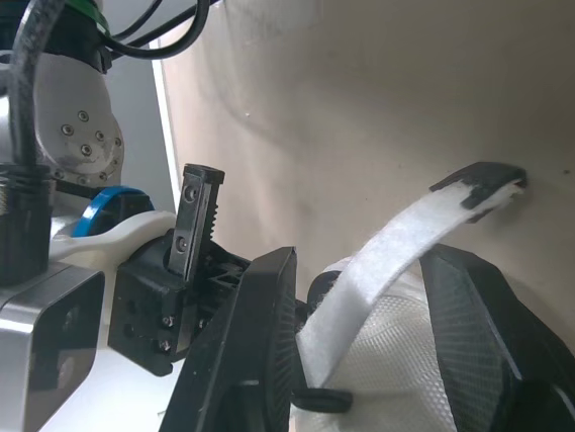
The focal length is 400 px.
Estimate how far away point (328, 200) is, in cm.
20.2
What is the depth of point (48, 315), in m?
0.107
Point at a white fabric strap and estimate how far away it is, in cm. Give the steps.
Location: (328, 334)
Endpoints: (301, 357), (472, 189)
Apparent size = √((472 − 301)² + (357 − 189)²) = 240 px
True size ≈ 6.6 cm
Distance from the camera = focal length × true size / apparent size = 400 × 6.6 / 240 = 11.0 cm
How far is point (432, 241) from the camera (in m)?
0.083
